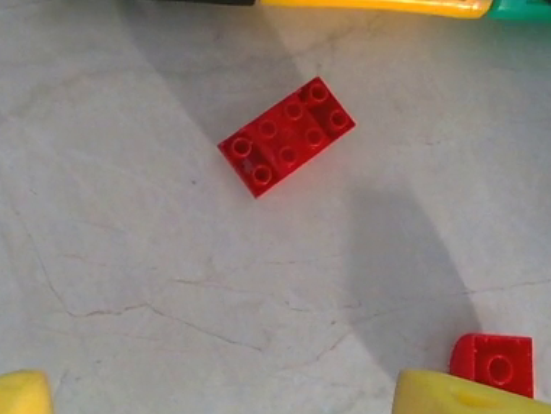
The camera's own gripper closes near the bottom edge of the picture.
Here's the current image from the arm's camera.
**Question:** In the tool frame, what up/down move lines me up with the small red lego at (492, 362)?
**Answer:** Move the gripper 12.0 cm down.

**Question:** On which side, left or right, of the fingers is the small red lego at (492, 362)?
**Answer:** Right, I think.

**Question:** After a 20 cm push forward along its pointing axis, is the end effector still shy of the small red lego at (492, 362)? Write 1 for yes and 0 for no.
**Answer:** 0

